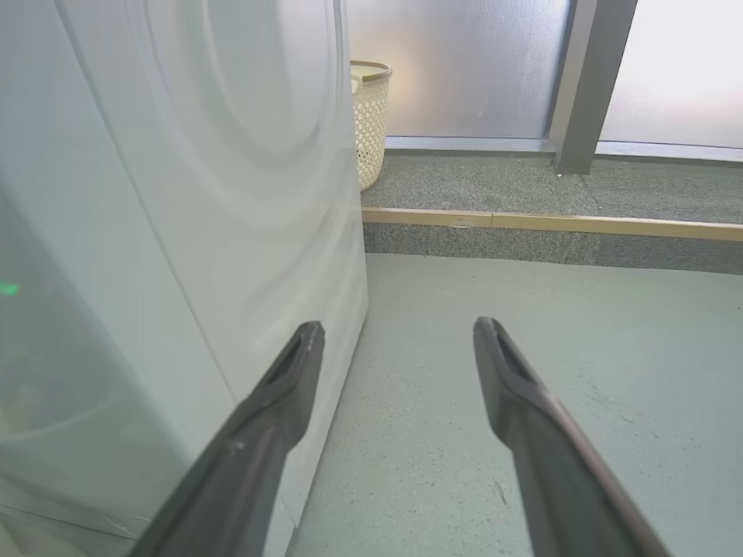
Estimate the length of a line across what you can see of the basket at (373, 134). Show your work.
Real size ≈ 25.0 cm
Opposite edges: (371, 62), (375, 179)
Apparent size = √((375 − 371)² + (179 − 62)²) = 117 px
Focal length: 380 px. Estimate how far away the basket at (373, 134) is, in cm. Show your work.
Distance from the camera = focal length × real size / apparent size = 380 × 25.0 / 117 = 81.2 cm
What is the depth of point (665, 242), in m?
0.800
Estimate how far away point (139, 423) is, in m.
0.202
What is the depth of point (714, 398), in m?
0.578
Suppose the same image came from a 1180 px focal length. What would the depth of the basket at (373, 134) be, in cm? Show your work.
Distance from the camera = focal length × real size / apparent size = 1180 × 25.0 / 117 = 252.1 cm
